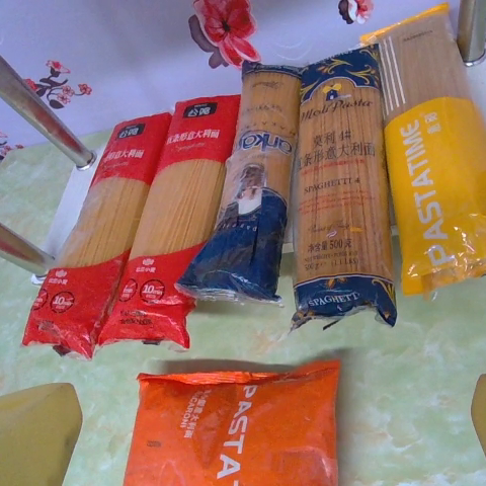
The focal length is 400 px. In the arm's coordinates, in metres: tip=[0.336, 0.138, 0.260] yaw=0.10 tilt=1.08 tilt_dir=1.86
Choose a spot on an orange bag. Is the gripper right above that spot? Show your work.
Orange bag: at (234, 425)
Spot straight below the gripper: (392, 478)
Offset right in the image ≈ -0.103 m
Offset up in the image ≈ 0.035 m
Image right, in the arm's axes = (cos(yaw), sin(yaw)) = (cos(0.10), sin(0.10)) = (0.995, 0.100)
Image up, in the arm's axes = (-sin(yaw), cos(yaw)) = (-0.100, 0.995)
Move = offset right * image right + offset up * image up = -0.103 * (0.995, 0.100) + 0.035 * (-0.100, 0.995) = (-0.106, 0.025) m
Target = tip + move = (0.336, 0.138) + (-0.106, 0.025) = (0.230, 0.163) m
Distance to move = sqrt((-0.106)^2 + 0.025^2) = 0.109 m
Lined up (within 0.02 m)? 0.109 >= 0.02, so no
